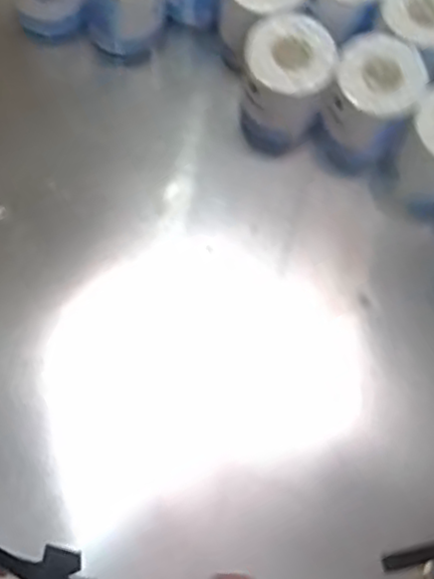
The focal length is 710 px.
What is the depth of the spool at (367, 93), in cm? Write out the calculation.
Endpoints: (401, 40), (333, 164)
Real size ≈ 16.9 cm
Apparent size = sqrt((401 - 333)^2 + (164 - 40)^2) = 141 px
Distance from the camera = focal length * real size / apparent size = 710 * 16.9 / 141 = 85.1 cm
